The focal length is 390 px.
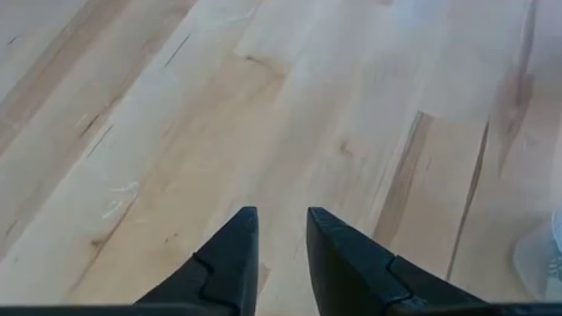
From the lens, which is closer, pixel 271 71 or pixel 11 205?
pixel 11 205

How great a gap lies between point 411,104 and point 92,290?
222 mm

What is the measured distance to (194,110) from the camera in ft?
0.82

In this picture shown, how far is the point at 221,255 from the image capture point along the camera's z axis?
7.5cm

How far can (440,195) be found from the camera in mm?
237

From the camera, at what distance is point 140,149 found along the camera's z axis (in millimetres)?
234

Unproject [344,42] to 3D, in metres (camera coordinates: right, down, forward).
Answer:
(0.044, -0.082, 0.283)

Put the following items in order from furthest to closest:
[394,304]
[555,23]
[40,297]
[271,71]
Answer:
[555,23]
[271,71]
[40,297]
[394,304]

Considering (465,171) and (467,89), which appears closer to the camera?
(465,171)

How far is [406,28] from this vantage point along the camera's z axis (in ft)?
0.96

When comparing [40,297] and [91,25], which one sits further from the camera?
[91,25]

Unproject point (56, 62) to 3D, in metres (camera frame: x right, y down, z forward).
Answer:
(-0.154, -0.065, 0.257)

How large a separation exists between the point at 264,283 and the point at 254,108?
109 millimetres

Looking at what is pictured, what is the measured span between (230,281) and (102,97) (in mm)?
221

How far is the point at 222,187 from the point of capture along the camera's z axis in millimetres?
228

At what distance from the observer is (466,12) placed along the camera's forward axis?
0.999 ft

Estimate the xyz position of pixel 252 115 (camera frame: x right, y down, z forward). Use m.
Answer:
(-0.019, -0.027, 0.251)

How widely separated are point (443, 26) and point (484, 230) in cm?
15.3

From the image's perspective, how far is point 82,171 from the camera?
22.5cm

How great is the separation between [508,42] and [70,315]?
33.4 cm

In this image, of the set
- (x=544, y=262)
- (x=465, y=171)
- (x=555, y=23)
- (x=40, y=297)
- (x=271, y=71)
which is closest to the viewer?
(x=40, y=297)

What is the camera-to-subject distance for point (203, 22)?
282mm

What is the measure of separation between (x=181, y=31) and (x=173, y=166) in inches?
4.20
